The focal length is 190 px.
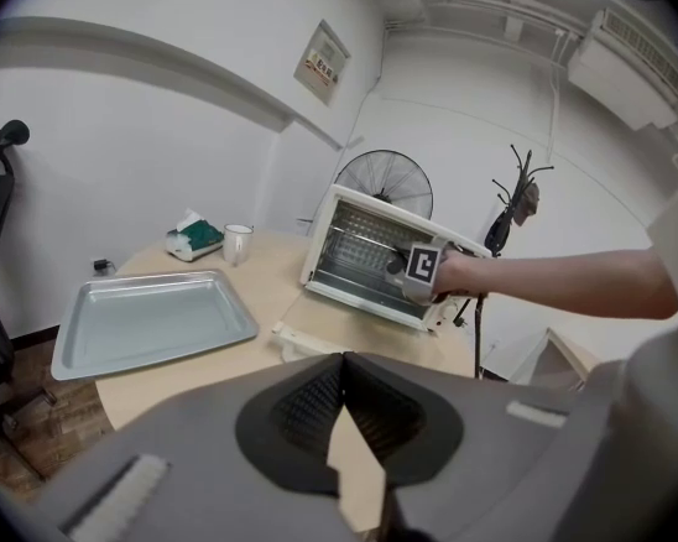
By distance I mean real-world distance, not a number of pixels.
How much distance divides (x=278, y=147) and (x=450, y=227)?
1.49 m

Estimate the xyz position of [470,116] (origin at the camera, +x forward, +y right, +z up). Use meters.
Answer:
(1.115, 1.144, 1.322)

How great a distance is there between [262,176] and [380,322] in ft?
4.39

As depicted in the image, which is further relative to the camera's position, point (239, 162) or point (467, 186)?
point (467, 186)

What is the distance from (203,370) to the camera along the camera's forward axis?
19.7cm

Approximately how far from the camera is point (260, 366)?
240 millimetres

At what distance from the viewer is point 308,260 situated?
1.461 feet

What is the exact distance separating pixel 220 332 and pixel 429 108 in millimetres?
2109

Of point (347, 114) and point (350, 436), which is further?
point (347, 114)

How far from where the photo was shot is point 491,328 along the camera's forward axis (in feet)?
4.43

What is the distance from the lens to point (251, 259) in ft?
1.73

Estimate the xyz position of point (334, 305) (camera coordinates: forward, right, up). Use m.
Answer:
(0.462, -0.011, -0.086)

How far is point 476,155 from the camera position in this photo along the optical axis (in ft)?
3.87

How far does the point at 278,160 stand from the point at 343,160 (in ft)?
2.39

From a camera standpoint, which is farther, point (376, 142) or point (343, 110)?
point (376, 142)

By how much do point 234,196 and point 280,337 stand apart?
4.129 feet

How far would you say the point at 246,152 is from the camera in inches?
40.76

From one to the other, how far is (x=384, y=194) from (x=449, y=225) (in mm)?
639

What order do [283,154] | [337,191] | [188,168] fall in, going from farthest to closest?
[283,154]
[188,168]
[337,191]

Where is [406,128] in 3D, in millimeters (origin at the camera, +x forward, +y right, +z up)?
(1378, 615, 1293)

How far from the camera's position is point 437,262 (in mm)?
224

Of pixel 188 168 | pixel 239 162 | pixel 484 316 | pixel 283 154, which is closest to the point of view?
pixel 188 168

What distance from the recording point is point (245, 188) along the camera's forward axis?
117.7cm
